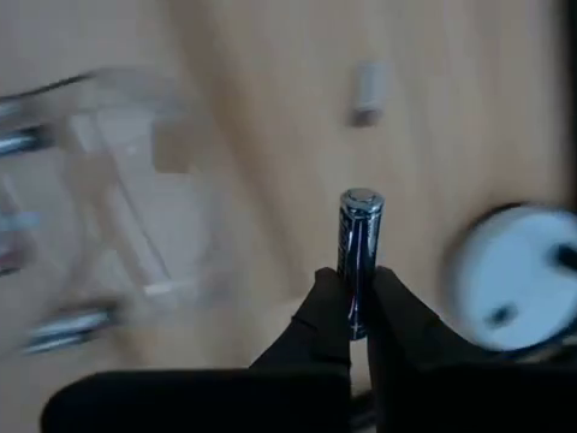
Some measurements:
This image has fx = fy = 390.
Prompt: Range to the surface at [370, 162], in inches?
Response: Approximately 11.5 in.

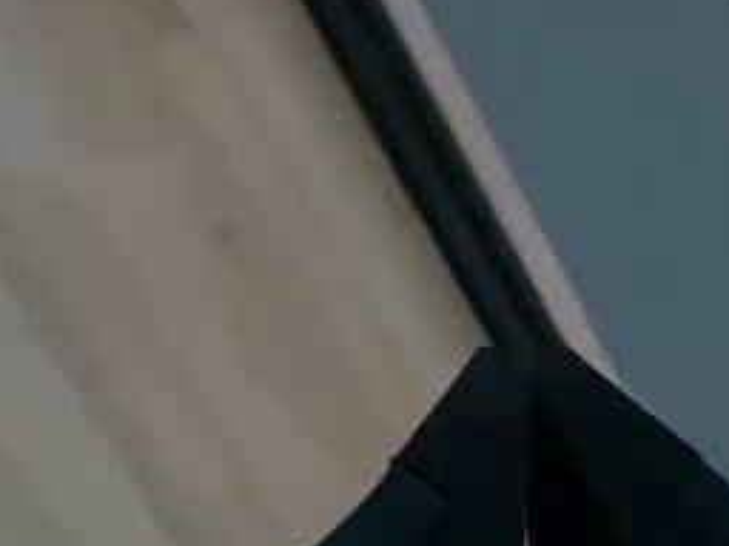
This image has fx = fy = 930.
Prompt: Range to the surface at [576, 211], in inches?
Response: Approximately 53.8 in.

